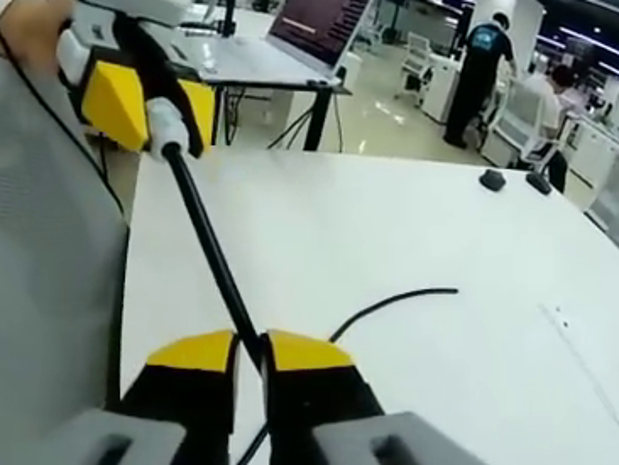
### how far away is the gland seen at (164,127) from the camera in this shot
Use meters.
Approx. 0.133 m.

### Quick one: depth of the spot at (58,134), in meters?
Approx. 0.271 m.

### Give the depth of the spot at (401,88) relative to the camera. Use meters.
Approx. 4.454 m.

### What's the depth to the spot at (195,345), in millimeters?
Approx. 99 mm.

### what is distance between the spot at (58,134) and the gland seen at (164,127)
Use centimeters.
Approx. 23.2 cm.

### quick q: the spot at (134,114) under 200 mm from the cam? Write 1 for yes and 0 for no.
1

